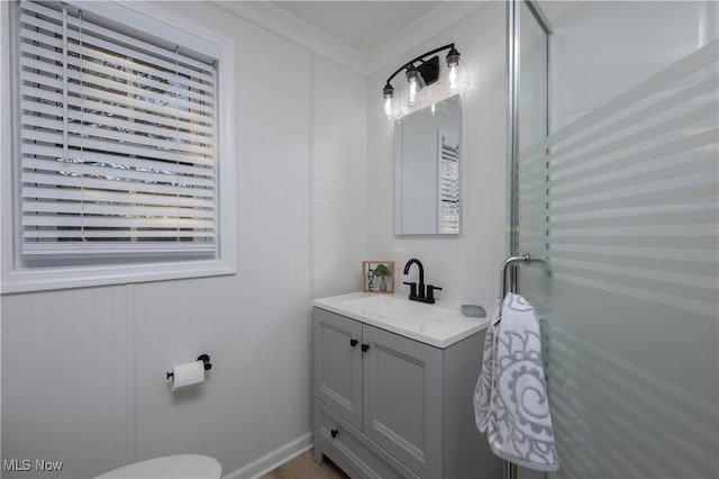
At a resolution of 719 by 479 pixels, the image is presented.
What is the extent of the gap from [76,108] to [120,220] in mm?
428

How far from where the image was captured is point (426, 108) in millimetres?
1598

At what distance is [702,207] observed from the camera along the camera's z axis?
1.40 ft

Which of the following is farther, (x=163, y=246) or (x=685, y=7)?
(x=163, y=246)

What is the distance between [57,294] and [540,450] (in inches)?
60.8

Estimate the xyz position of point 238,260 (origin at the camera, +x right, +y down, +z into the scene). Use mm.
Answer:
(-602, 104, 1411)

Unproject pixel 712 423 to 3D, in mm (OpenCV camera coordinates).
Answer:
(524, 273, 420)

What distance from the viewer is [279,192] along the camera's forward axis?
1543 mm

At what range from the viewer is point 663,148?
18.1 inches

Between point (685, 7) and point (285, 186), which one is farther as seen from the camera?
point (285, 186)

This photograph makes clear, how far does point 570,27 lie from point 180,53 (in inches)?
58.7

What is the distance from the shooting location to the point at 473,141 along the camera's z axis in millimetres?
1409

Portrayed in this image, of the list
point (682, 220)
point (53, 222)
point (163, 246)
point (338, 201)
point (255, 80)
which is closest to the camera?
point (682, 220)

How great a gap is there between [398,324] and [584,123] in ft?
2.78

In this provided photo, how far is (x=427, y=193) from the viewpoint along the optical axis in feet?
5.25

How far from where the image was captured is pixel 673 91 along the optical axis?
0.45 metres

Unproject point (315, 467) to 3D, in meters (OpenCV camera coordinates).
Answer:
(-0.24, 1.21, 1.51)

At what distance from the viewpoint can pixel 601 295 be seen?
591mm

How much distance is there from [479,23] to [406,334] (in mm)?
1487

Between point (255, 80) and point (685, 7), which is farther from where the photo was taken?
point (255, 80)

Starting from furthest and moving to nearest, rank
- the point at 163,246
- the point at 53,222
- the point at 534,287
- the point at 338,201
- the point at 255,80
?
1. the point at 338,201
2. the point at 255,80
3. the point at 163,246
4. the point at 53,222
5. the point at 534,287

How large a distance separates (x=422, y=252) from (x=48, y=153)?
1635 mm

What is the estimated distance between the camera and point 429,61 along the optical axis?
1541 mm
